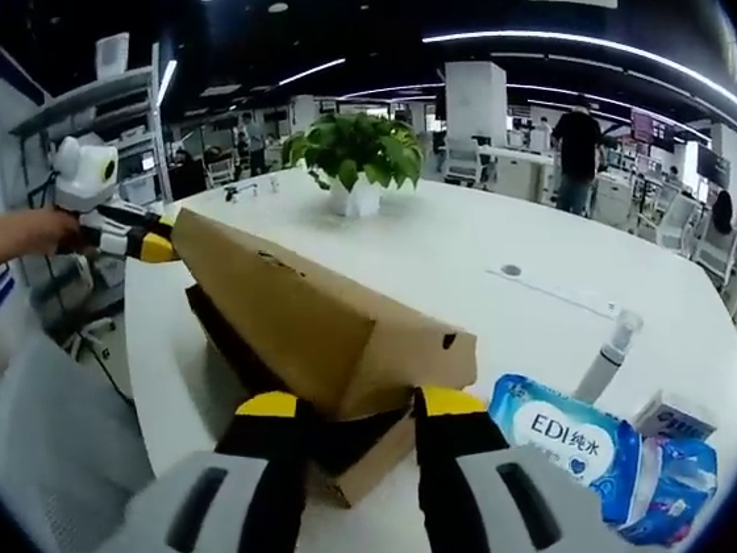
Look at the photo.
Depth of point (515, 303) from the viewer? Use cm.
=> The depth is 38.6 cm.
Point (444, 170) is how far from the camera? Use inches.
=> It's roughly 128.7 in from the lens.
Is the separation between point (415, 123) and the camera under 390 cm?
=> nope
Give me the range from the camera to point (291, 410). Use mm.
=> It's about 86 mm away.
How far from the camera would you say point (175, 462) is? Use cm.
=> I'd estimate 17.6 cm.
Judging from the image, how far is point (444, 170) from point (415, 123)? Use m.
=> ~3.013 m
